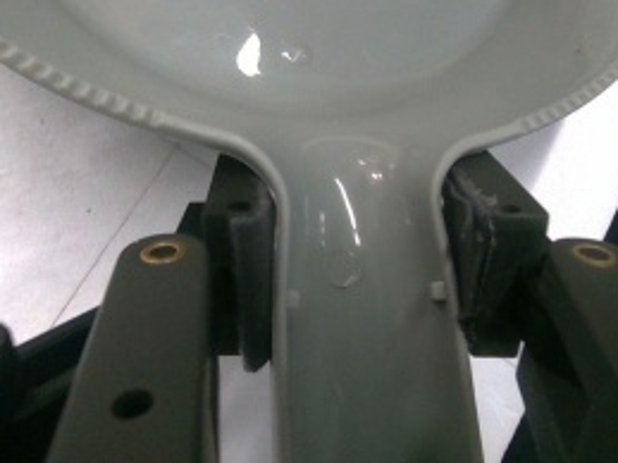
1. Is the spot at pixel (x=437, y=96) farther from the camera than the spot at pixel (x=232, y=225)? Answer in JSON.
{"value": true}
2. What's nearer the camera in this picture, the spot at pixel (x=569, y=120) or the spot at pixel (x=53, y=15)? Answer in JSON.
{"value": "spot at pixel (x=53, y=15)"}
3. Would you say the spot at pixel (x=172, y=320) lies more than 10 centimeters from where the camera is? Answer in JSON.
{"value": false}
4. Give the depth of the spot at pixel (x=79, y=132) relative to the camera. Measure in centimeters. Answer in JSON.
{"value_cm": 11.6}
5. Find the distance between the spot at pixel (x=385, y=8) and the camera. Measure in centimeters. Answer in JSON.
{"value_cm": 12.3}
6. Please determine how far apart the spot at pixel (x=232, y=225) and the spot at pixel (x=172, y=320) are. Measure in centimeters. Answer in JSON.
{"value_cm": 1.9}
7. Distance from the spot at pixel (x=437, y=96) to the spot at pixel (x=79, y=132), in centimeters? Answer in JSON.
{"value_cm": 8.1}
